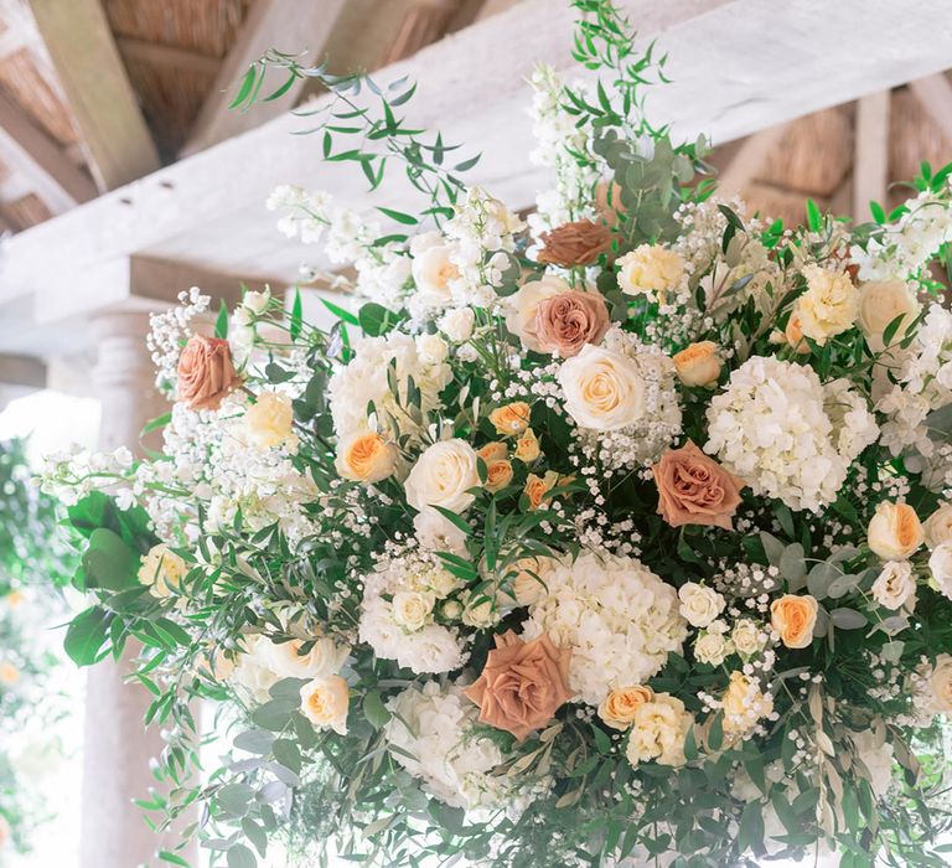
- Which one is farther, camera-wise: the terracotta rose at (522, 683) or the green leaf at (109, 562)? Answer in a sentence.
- The green leaf is the farther one.
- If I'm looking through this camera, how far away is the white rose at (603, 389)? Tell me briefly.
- Roughly 1.62 metres from the viewpoint.
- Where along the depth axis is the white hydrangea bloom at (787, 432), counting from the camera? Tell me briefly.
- About 1.64 metres from the camera.
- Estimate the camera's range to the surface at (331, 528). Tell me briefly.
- About 1.74 metres.
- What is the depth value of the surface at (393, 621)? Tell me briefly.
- Estimated at 1.64 metres.
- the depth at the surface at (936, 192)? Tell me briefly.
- 1.89 metres, roughly.
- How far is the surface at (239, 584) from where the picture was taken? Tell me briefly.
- About 1.73 metres.
